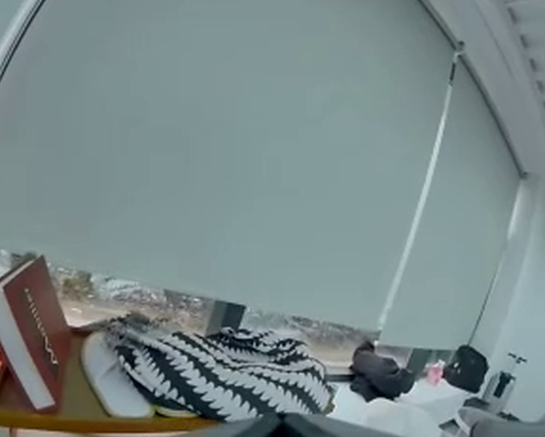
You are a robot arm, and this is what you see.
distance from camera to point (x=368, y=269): 1.29 m
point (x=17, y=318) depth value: 0.26 m
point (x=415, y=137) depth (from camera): 1.39 m
